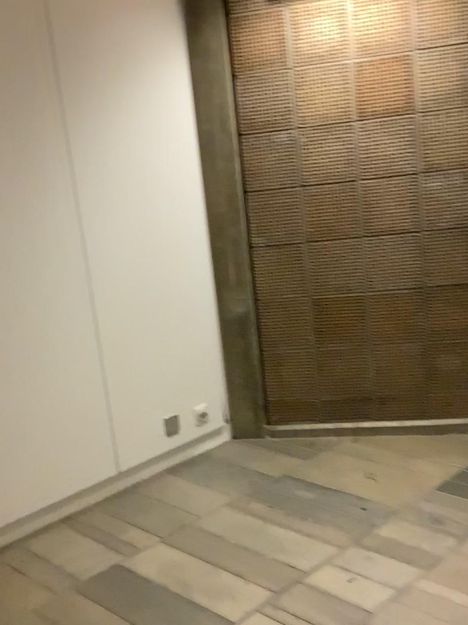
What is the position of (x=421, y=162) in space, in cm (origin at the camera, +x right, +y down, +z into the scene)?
(81, -65, 355)

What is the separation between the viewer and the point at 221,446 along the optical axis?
12.7 feet

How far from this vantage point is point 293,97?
357 cm

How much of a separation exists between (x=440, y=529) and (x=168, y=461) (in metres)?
1.28

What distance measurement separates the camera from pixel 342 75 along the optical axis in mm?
3513

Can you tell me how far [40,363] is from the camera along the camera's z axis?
3162mm

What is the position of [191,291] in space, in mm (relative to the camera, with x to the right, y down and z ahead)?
(-196, -97, 3683)

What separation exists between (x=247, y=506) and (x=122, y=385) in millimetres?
744

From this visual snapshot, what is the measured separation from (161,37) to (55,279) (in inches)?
45.8

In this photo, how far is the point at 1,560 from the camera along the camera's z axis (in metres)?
3.00

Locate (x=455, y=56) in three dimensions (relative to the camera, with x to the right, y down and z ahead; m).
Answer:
(0.92, -1.06, 3.42)

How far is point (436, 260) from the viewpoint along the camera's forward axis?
3632 mm

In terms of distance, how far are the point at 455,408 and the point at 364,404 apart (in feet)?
1.35

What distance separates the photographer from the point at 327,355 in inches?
150

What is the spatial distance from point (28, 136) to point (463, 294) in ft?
6.54

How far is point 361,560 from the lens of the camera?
278 centimetres

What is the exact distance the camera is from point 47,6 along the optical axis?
3062 mm

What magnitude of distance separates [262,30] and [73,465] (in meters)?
2.03

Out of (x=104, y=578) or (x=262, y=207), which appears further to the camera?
(x=262, y=207)

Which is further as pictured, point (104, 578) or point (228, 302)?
point (228, 302)
